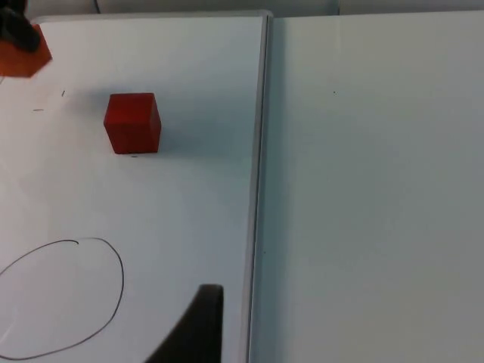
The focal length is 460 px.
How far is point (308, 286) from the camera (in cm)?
42.1
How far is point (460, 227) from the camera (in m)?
0.450
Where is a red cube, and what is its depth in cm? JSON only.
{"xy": [132, 123], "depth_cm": 50.3}
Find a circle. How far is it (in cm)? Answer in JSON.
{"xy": [61, 299], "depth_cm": 42.7}
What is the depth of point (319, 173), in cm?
51.0
